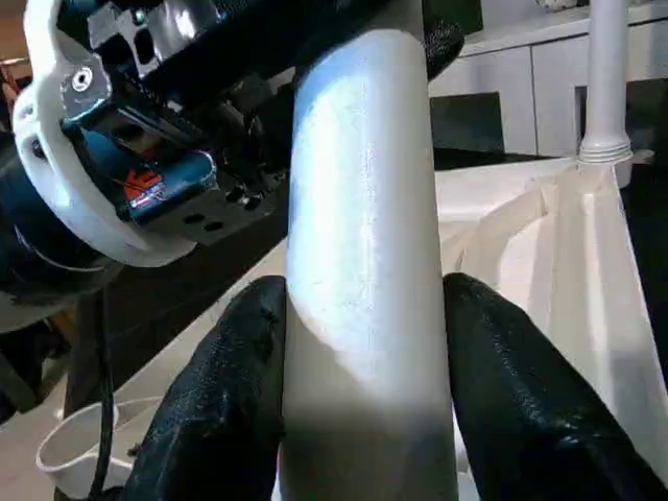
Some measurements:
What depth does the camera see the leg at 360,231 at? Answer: The leg at 360,231 sits about 3.6 in away.
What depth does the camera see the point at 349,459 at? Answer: The point at 349,459 sits about 3.1 in away.
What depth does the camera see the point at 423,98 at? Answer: The point at 423,98 sits about 4.3 in away.
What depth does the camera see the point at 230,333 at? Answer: The point at 230,333 sits about 3.1 in away.
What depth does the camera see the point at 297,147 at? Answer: The point at 297,147 sits about 4.3 in away.
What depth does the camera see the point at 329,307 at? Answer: The point at 329,307 sits about 3.5 in away.
